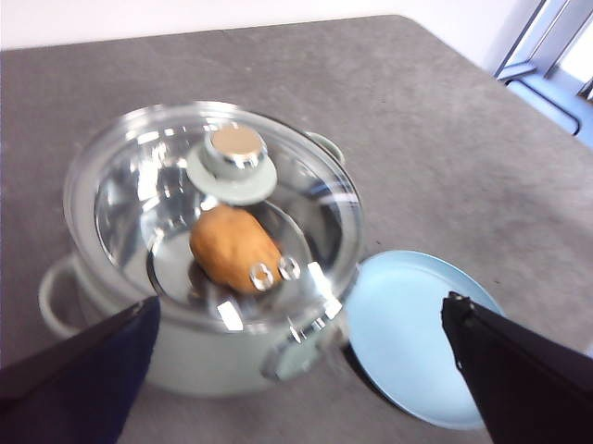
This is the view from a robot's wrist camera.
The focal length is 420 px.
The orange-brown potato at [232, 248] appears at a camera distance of 14.3 inches.
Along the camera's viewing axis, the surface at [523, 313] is 20.9 inches out.
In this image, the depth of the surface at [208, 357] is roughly 12.1 inches.
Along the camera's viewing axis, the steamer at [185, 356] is 12.1 inches out.
